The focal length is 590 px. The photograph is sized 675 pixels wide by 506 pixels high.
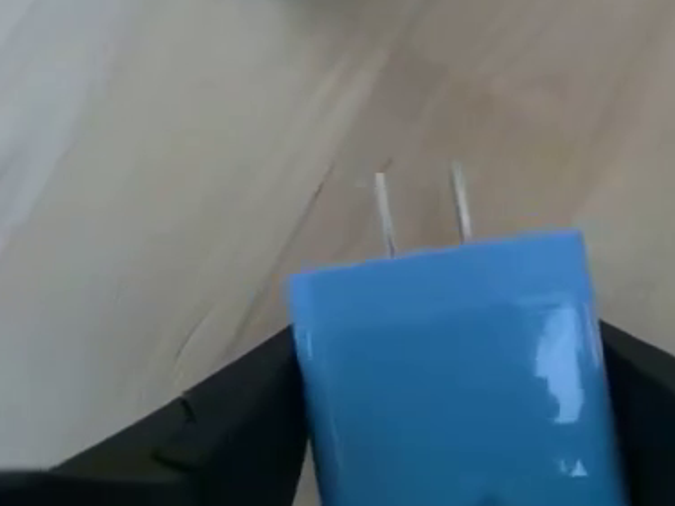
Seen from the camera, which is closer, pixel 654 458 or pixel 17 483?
pixel 17 483

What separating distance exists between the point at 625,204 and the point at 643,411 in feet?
0.135

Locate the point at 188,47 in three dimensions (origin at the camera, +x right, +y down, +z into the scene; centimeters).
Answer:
(-2.8, -3.9, 11.4)

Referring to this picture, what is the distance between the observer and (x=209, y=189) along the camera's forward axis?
0.365ft

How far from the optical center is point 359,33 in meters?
0.111

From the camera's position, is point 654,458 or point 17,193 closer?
point 654,458

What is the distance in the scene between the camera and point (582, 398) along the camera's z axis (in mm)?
79

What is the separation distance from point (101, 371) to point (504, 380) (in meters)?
0.072

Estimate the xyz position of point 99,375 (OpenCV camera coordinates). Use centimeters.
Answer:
(-4.2, 2.2, 11.0)

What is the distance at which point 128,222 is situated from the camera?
112 millimetres

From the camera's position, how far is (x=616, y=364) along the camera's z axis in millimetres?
85

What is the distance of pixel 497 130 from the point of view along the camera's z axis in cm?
10.7

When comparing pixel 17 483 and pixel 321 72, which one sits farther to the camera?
pixel 321 72

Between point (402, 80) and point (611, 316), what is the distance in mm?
58

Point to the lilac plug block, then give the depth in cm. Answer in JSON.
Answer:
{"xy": [454, 386], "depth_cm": 8.1}

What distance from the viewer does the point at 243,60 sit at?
0.370ft

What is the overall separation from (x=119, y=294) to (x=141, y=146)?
1.09 inches

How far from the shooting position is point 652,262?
4.00 inches
